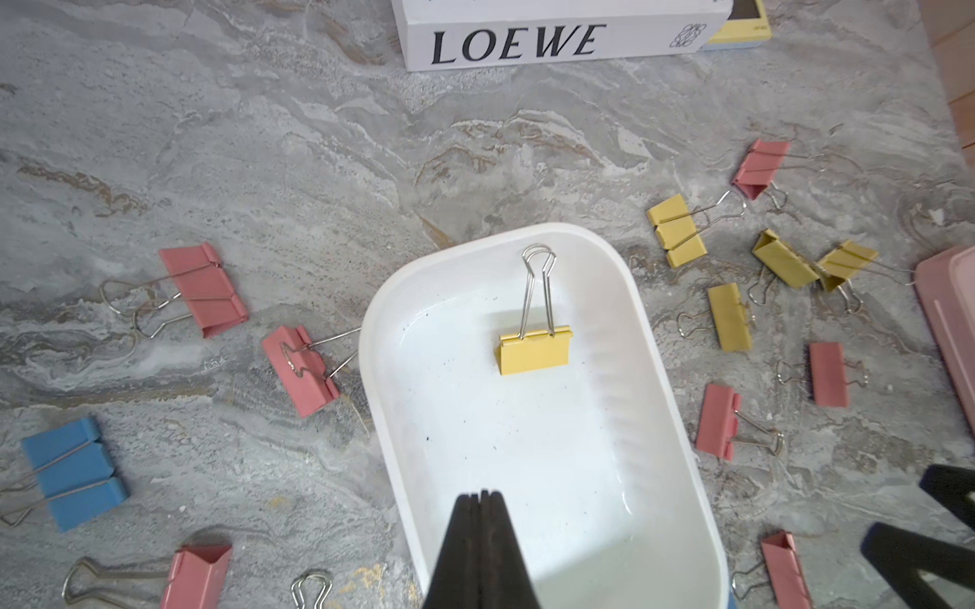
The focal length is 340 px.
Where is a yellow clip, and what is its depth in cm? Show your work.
Pixel: (729, 311)
Opposite edges: (724, 285), (738, 350)
Apparent size = sqrt((738 - 724)^2 + (350 - 285)^2) = 66 px
Actual size: about 5.1 cm
Depth = focal length * actual size / apparent size = 340 * 5.1 / 66 = 26.3 cm
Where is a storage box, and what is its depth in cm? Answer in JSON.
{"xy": [452, 32], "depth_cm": 23.1}
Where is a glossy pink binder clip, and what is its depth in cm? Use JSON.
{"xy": [716, 440], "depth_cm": 25.9}
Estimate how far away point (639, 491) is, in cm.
24.0
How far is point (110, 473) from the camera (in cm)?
19.2
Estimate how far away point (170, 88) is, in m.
0.226
